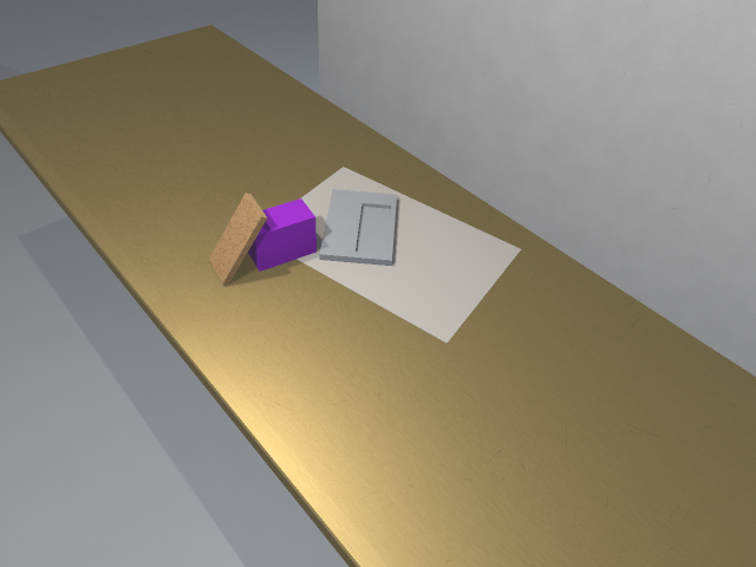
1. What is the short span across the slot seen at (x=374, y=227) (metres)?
0.044 metres.
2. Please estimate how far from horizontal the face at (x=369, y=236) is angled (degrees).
0 deg.
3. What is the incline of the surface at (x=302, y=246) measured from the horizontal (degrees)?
90 deg.
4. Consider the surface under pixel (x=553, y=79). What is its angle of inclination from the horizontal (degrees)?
90 deg.
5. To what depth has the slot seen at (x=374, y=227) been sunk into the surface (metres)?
0.006 metres.
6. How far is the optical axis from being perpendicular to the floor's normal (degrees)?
46 deg.
